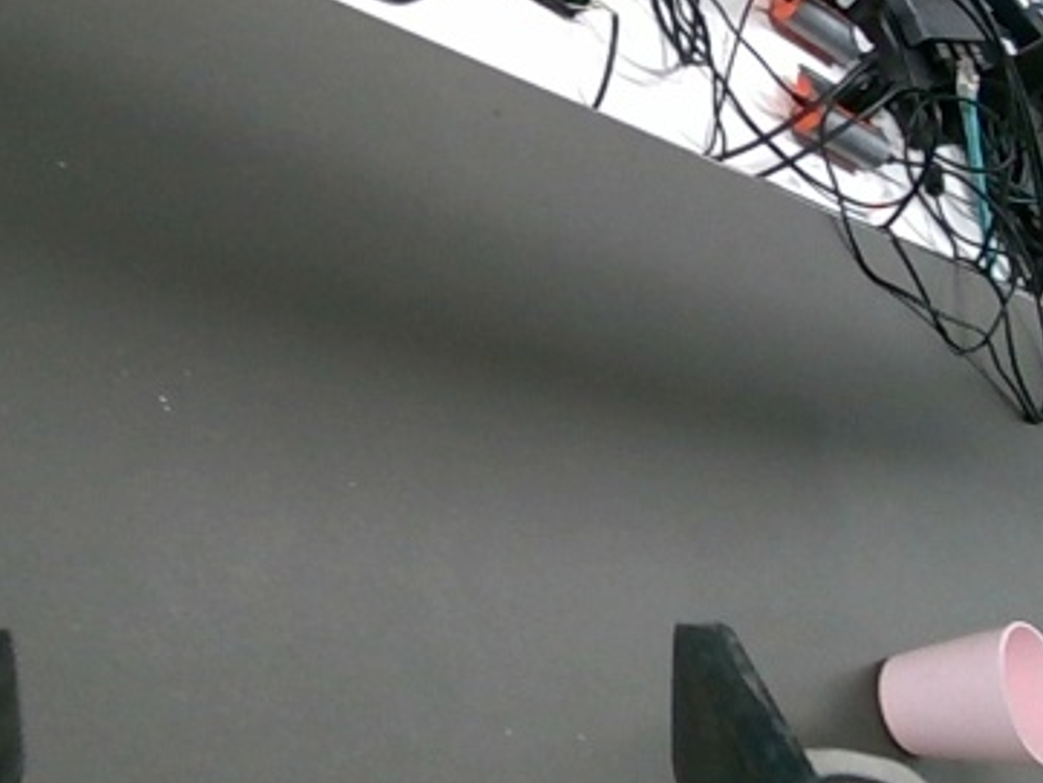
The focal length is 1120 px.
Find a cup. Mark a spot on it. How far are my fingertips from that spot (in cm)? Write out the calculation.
Where the fingertips would meet: pixel (349, 698), depth ≈ 16.4 cm
Cup: pixel (980, 694), depth ≈ 61.6 cm
Ahead = object depth − fingertip depth = 61.6 − 16.4 = 45.2 cm
Right of the fingertips ≈ 32.1 cm
Down from the fingertips ≈ 17.1 cm
Total distance = √(ahead² + right² + down²) = √(45.2² + 32.1² + 17.1²) = 58.0 cm
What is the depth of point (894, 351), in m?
0.83
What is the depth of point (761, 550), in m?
0.65
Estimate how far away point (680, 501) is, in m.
0.62
